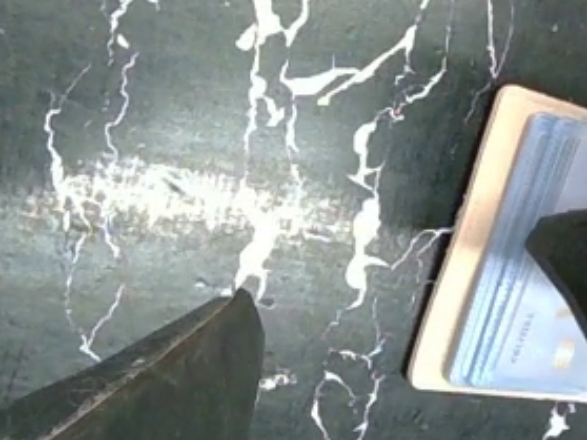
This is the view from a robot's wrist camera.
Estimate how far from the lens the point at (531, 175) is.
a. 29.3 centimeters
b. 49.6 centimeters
a
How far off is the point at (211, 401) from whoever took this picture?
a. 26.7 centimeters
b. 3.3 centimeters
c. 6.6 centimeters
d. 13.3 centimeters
d
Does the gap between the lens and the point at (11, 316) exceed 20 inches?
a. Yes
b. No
b
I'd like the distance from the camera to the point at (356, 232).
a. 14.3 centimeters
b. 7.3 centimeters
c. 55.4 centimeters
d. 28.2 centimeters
d
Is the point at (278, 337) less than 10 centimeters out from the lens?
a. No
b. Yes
a
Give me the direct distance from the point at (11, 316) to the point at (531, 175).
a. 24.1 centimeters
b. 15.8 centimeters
b
